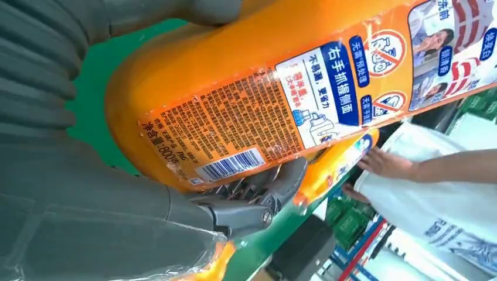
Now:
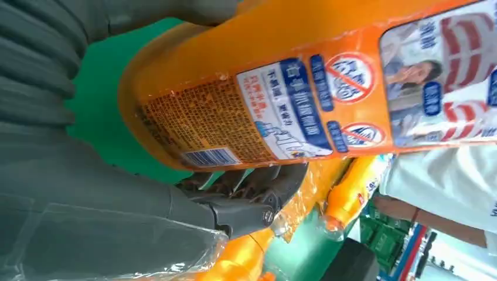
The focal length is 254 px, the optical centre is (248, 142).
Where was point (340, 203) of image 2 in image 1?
[310, 182]
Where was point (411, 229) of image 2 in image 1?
[376, 216]
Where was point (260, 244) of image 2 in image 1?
hidden
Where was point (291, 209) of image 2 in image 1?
hidden
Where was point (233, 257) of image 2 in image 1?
hidden
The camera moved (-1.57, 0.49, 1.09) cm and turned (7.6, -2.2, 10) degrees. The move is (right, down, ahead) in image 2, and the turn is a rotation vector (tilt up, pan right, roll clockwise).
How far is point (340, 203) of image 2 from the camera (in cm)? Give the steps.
Match in image 1: (310, 182)
Lens distortion: small
Without the rotation = (310, 182) rotated by (-7.6, 2.2, -10) degrees = (332, 205)
Shift in x = 332 - 340 = -8 px, too small to triangulate
Depth ≈ 52.3 cm
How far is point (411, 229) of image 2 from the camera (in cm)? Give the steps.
Match in image 1: (376, 216)
Lens distortion: small
Without the rotation = (376, 216) rotated by (-7.6, 2.2, -10) degrees = (409, 230)
Shift in x = 409 - 411 = -2 px, too small to triangulate
Depth ≈ 249.2 cm
